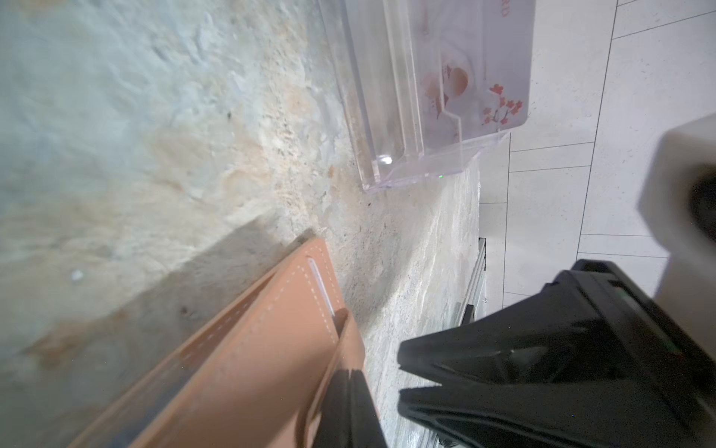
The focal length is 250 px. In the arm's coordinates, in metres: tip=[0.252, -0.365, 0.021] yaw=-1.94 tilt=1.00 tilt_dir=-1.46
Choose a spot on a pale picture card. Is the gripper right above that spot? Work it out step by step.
Pale picture card: at (500, 77)
Spot straight below the gripper: (325, 367)
Gap right in the image ≈ 0.076 m
Gap up in the image ≈ 0.122 m
Image right, in the arm's axes = (cos(yaw), sin(yaw)) = (cos(-1.94), sin(-1.94)) = (-0.361, -0.933)
Image up, in the arm's axes = (-sin(yaw), cos(yaw)) = (0.933, -0.361)
Move = gap right × image right + gap up × image up = 0.076 × (-0.361, -0.933) + 0.122 × (0.933, -0.361) = (0.086, -0.115) m
Goal = tip + move = (0.252, -0.365) + (0.086, -0.115) = (0.338, -0.480) m
Length of the move = √(0.086² + (-0.115)²) = 0.144 m
Lined up (within 0.02 m)? 0.144 ≥ 0.02, so no
